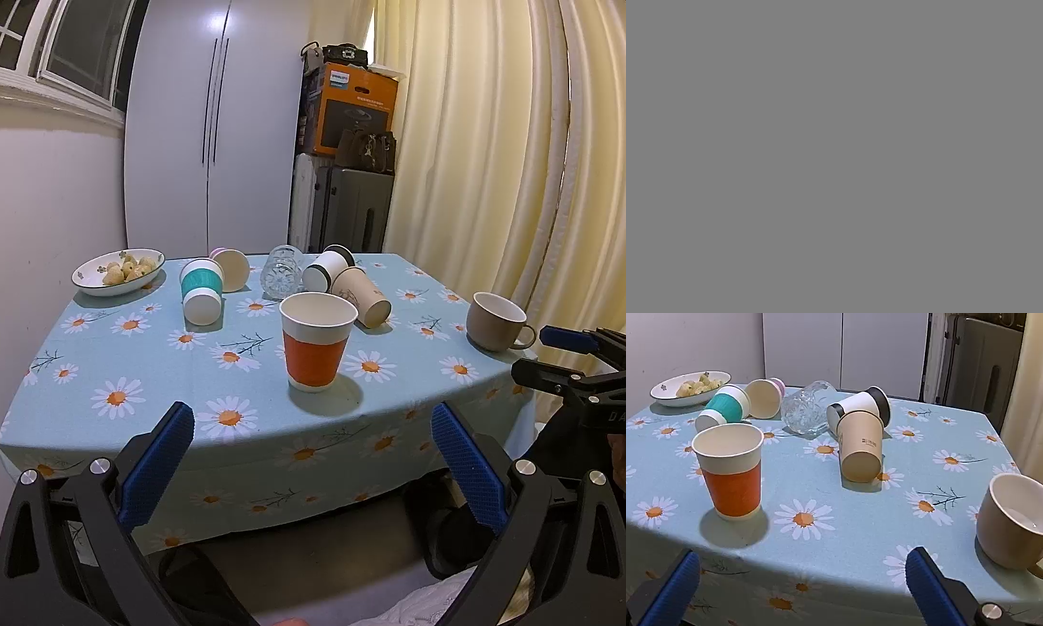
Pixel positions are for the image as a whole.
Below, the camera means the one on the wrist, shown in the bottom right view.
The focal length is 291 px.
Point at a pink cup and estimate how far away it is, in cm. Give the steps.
Position in the image: (764, 397)
Opposite edges: (763, 379), (766, 419)
Size in the image = √((766 - 763)² + (419 - 379)²) = 40 px
Actual size ≈ 7.7 cm
Depth = focal length · actual size / size in the image = 291 · 7.7 / 40 = 56.0 cm
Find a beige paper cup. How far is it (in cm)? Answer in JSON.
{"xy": [861, 450], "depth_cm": 34.6}
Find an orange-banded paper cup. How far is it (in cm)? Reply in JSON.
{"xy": [731, 474], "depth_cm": 27.6}
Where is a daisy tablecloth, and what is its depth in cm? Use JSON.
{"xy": [852, 540], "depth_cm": 29.5}
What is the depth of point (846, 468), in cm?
36.5
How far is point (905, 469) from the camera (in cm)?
40.2
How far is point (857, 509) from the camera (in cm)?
33.3
